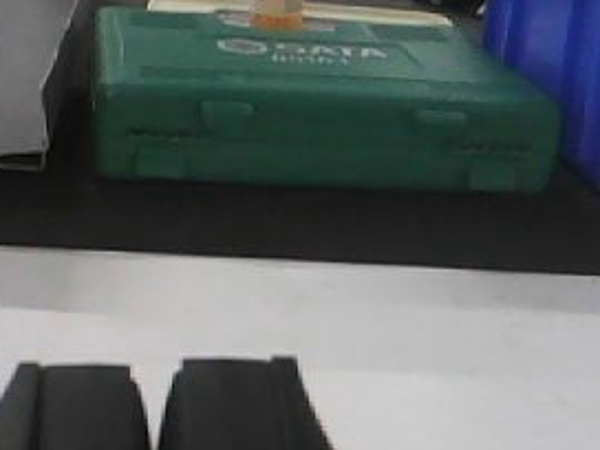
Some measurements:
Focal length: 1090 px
Find the depth of the point at <230, 232>. Answer in metres. Round it. Answer: 0.77
Of the two, the point at <418, 444> and the point at <193, 54>, which is closest to the camera? Answer: point at <418, 444>
What distance separates the point at <596, 256> from the camera? Answer in metres. Round it. Answer: 0.81
Tell me the distance between the camera and the point at <131, 226>. Answer in metres. Round it. Answer: 0.76
